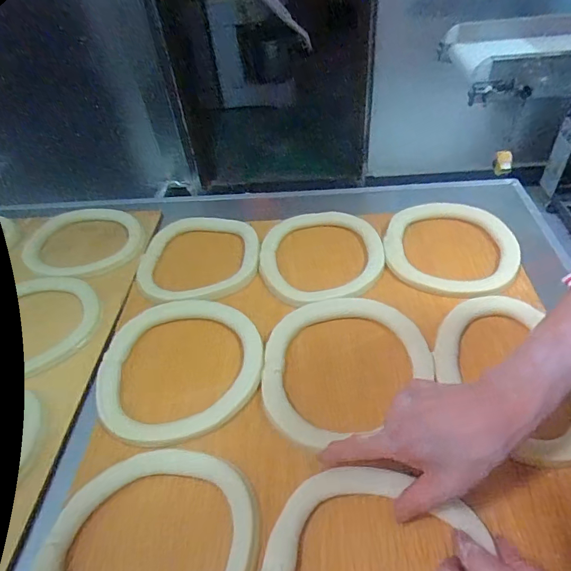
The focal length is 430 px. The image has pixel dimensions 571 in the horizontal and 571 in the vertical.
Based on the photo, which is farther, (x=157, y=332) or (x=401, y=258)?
(x=401, y=258)

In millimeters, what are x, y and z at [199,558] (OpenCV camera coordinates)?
(-69, 220, 343)

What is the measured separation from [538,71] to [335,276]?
3.261ft

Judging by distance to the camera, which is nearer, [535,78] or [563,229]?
[535,78]

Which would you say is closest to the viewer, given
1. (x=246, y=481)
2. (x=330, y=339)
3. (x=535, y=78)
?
(x=246, y=481)

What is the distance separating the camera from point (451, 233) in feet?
1.960

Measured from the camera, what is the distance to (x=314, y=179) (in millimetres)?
2170

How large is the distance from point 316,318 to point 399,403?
7.15 inches

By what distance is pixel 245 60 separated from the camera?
1.642 m

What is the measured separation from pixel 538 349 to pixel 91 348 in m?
0.460

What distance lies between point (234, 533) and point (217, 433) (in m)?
0.091

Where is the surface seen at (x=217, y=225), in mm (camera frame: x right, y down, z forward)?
(-104, -92, 648)

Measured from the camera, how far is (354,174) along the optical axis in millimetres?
2180

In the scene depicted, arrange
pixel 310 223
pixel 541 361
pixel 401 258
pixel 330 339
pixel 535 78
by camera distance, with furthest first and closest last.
1. pixel 535 78
2. pixel 310 223
3. pixel 401 258
4. pixel 330 339
5. pixel 541 361

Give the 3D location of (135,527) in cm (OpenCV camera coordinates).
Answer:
(-12.8, 20.7, 36.3)

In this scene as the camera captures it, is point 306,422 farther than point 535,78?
No

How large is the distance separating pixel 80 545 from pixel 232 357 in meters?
0.217

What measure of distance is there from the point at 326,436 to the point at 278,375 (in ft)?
0.269

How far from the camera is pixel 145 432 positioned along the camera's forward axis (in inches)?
16.50

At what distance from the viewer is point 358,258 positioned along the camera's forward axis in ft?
2.000

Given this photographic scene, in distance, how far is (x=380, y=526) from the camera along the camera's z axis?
33.8cm

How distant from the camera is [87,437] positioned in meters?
0.433

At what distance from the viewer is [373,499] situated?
0.351 metres
